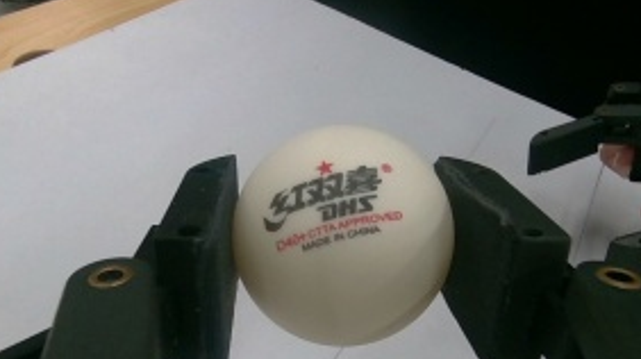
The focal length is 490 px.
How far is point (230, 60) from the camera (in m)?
0.407
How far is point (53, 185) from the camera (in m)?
0.279
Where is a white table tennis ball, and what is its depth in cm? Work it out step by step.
Pixel: (342, 212)
Edge pixels: (235, 235), (453, 235)
Size in pixels = 453 - 235 = 218 px
Actual size: about 4.2 cm
Distance = focal length * actual size / size in pixels = 490 * 4.2 / 218 = 9.4 cm
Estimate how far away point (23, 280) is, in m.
0.235
